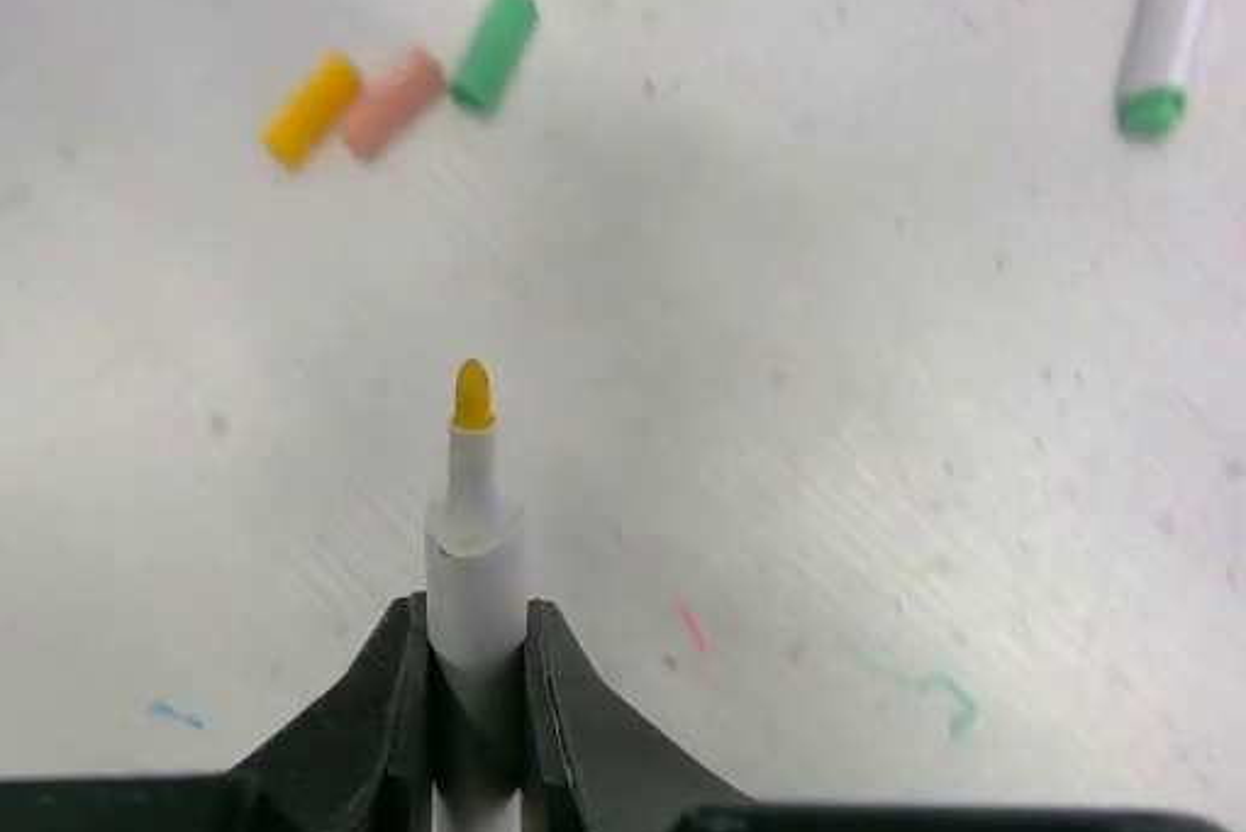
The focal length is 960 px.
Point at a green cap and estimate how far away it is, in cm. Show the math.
Pixel: (1152, 113)
Endpoints: (1117, 113), (1183, 113)
Apparent size = 1183 - 1117 = 66 px
True size ≈ 1.5 cm
Depth = focal length × true size / apparent size = 960 × 1.5 / 66 = 21.8 cm
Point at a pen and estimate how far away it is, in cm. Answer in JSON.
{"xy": [474, 542], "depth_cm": 12.1}
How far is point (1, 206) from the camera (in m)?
0.274
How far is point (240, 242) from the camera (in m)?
0.260
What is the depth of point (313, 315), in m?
0.255
